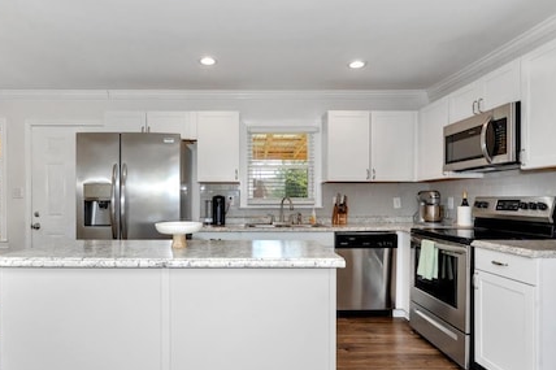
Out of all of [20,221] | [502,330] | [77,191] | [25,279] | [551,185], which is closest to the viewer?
[25,279]

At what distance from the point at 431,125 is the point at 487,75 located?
0.90 meters

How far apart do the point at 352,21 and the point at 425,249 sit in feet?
5.83

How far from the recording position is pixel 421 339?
3.37 meters

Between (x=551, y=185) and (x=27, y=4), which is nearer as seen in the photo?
(x=27, y=4)

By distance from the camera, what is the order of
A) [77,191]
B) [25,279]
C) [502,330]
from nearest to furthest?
[25,279] < [502,330] < [77,191]

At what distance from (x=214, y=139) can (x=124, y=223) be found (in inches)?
50.4

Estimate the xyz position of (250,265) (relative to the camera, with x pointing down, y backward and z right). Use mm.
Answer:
(343, -1708, -120)

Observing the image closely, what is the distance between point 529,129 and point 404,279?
6.02ft

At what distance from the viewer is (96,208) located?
3577 millimetres

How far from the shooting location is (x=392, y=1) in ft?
8.58

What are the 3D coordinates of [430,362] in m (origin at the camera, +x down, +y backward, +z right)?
(1.26, -2.87, 1.07)

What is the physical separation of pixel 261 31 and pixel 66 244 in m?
1.93

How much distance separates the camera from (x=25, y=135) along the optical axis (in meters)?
4.36

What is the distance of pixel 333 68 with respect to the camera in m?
3.79

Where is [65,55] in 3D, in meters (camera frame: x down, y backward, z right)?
(-1.06, -3.34, -1.75)

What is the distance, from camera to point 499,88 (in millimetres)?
3039

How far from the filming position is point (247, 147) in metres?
4.59

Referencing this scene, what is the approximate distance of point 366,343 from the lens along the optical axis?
3240 mm

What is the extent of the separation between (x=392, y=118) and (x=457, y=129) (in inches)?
38.1

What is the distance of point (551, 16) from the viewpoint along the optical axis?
2.87 m

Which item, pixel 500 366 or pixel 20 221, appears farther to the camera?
pixel 20 221

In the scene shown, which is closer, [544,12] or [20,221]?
[544,12]
